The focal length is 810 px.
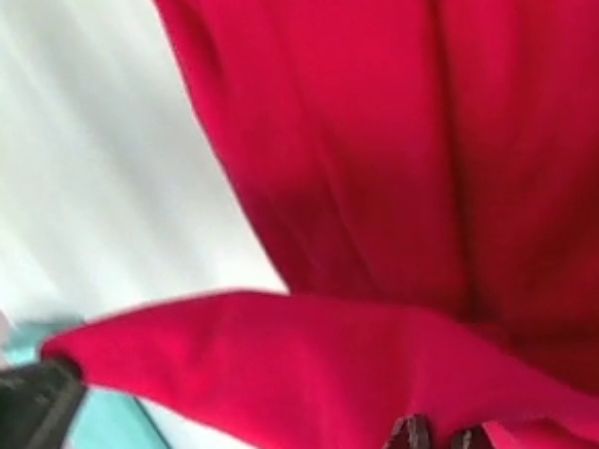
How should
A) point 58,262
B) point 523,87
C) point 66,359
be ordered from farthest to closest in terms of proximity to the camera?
point 58,262 → point 66,359 → point 523,87

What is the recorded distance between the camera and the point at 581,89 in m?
0.21

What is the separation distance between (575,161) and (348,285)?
0.392ft

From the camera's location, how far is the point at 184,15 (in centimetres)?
30.9

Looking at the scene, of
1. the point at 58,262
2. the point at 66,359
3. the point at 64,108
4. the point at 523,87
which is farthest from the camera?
the point at 58,262

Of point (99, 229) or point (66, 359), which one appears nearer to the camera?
point (66, 359)

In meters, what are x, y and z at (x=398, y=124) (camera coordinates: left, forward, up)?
(-0.032, 0.266, 0.032)

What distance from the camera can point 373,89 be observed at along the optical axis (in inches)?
10.48

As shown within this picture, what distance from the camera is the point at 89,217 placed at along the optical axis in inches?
20.95

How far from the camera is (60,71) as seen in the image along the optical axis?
0.45 meters

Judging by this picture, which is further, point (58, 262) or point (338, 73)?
point (58, 262)

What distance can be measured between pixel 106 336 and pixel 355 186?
9.9 cm

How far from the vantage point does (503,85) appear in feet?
0.75

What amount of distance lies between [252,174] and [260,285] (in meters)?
0.09

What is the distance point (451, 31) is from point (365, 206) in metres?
0.08

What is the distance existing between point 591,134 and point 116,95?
0.27 metres

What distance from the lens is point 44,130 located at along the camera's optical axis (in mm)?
510

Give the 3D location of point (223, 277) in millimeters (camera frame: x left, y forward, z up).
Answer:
(38, 434, -28)

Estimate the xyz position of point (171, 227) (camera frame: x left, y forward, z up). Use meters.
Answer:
(0.066, 0.449, -0.003)

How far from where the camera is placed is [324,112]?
28.8 centimetres

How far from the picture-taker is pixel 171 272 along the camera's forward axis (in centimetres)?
47.9

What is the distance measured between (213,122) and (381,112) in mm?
81

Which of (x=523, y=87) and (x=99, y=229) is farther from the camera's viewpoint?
(x=99, y=229)
